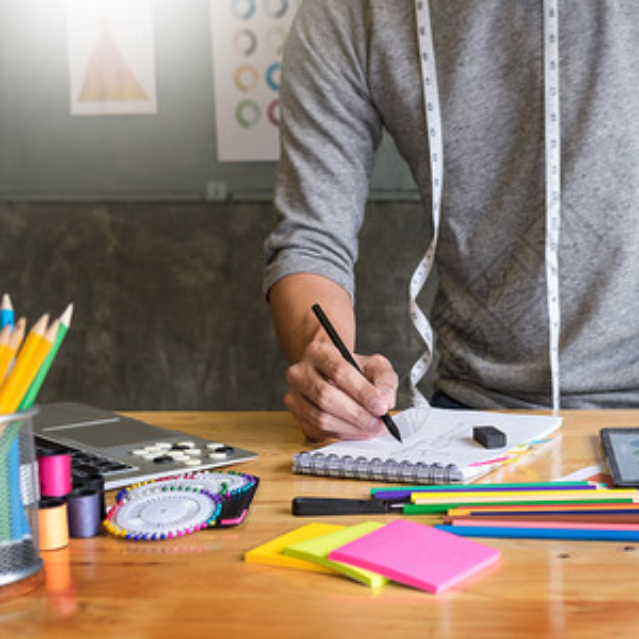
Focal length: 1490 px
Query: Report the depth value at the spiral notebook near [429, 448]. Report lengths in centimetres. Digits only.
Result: 115.4
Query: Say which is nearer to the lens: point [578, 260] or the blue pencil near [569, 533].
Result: blue pencil near [569, 533]
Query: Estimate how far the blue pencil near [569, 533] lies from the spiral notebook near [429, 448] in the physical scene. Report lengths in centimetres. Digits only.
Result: 22.4
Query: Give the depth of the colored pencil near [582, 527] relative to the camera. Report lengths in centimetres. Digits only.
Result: 95.6
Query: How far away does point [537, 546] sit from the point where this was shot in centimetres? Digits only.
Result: 94.6
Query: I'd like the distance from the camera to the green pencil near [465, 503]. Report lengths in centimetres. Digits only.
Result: 100.1
